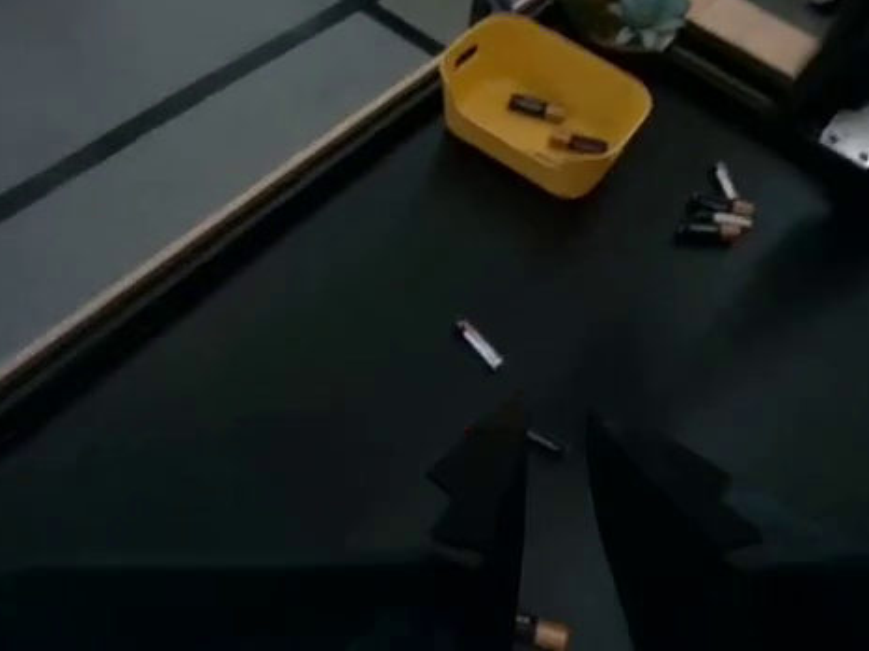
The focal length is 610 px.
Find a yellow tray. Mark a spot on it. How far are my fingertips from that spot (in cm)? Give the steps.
Where the fingertips would meet: pixel (554, 426), depth ≈ 11.0 cm
Yellow tray: pixel (508, 60), depth ≈ 50.9 cm
Ahead = object depth − fingertip depth = 50.9 − 11.0 = 39.9 cm
Right of the fingertips ≈ -0.2 cm
Down from the fingertips ≈ -23.9 cm
Straight-line distance = √(ahead² + right² + down²) = √(39.9² + (-0.2)² + (-23.9)²) = 46.5 cm
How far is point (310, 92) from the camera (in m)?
1.64
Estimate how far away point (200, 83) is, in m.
1.61
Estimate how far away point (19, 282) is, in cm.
126.8
